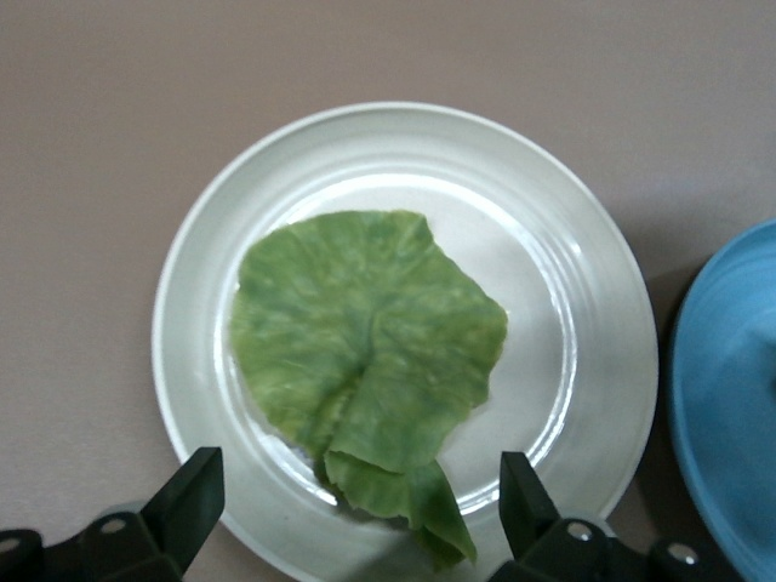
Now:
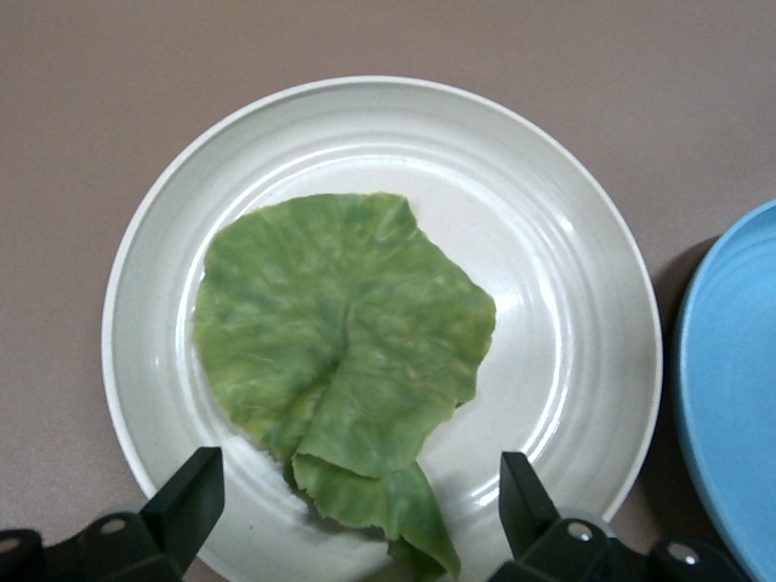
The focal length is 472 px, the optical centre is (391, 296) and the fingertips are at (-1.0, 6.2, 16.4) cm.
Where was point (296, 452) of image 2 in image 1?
[328, 449]
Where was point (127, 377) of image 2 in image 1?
[175, 380]
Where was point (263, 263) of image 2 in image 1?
[294, 275]
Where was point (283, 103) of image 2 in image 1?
[313, 127]
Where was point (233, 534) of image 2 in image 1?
[271, 523]
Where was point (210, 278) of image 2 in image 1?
[245, 289]
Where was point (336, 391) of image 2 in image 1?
[363, 394]
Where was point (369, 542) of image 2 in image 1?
[394, 531]
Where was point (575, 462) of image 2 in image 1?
[577, 461]
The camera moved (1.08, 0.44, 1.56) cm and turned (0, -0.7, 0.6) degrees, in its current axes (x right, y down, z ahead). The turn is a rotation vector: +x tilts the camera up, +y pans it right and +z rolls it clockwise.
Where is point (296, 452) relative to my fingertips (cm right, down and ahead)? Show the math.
Same point in image 1: (328, 449)
Lens distortion: small
Without the rotation = (328, 449) rotated by (0, 0.7, -0.6) degrees = (335, 449)
Parallax in x = 335 - 296 = 39 px
Pixels from centre = 335 - 391 = -56 px
Depth = (focal length * move right - pixels from centre * move ahead) / parallax = (472 * 1.08 - (-56) * 1.56) / 39 = (509.76 - (-87.36)) / 39 = 597.12 / 39 = 15.3 cm
Right of the camera = (x - centre x) * depth / focal length = (296 - 391) * 15.3 / 472 = -3.1 cm
Down from the camera = (y - centre y) * depth / focal length = (452 - 296) * 15.3 / 472 = 5.1 cm
Offset = (right, down, depth) - fingertips = (-3.1, 5.1, 15.3) - (-1.0, 6.2, 16.4) = (-2.1, -1.1, -1.1) cm
If I closed now, would that point be between the fingertips? maybe
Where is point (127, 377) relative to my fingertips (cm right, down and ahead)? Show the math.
Same point in image 1: (175, 380)
Lens distortion: small
Without the rotation = (175, 380) rotated by (0, 0.7, -0.6) degrees = (183, 382)
Parallax in x = 183 - 127 = 56 px
Pixels from centre = 183 - 391 = -208 px
Depth = (focal length * move right - pixels from centre * move ahead) / parallax = (472 * 1.08 - (-208) * 1.56) / 56 = (509.76 - (-324.48)) / 56 = 834.24 / 56 = 14.9 cm
Right of the camera = (x - centre x) * depth / focal length = (127 - 391) * 14.9 / 472 = -8.3 cm
Down from the camera = (y - centre y) * depth / focal length = (377 - 296) * 14.9 / 472 = 2.6 cm
Offset = (right, down, depth) - fingertips = (-8.3, 2.6, 14.9) - (-1.0, 6.2, 16.4) = (-7.3, -3.6, -1.5) cm
If I closed now, would that point be between the fingertips? no
